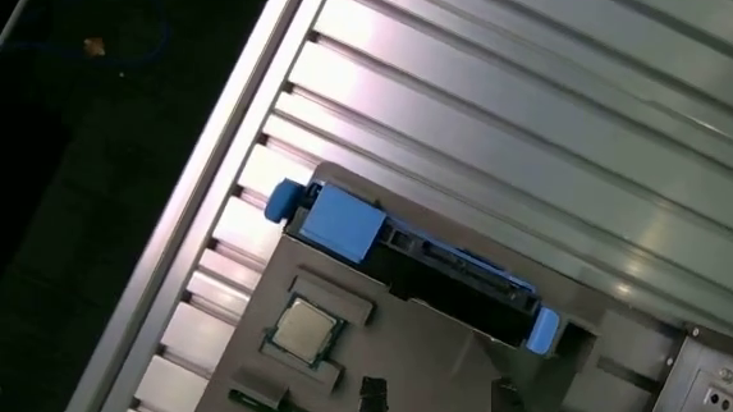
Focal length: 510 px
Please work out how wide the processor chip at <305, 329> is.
Maybe 0.035 m.
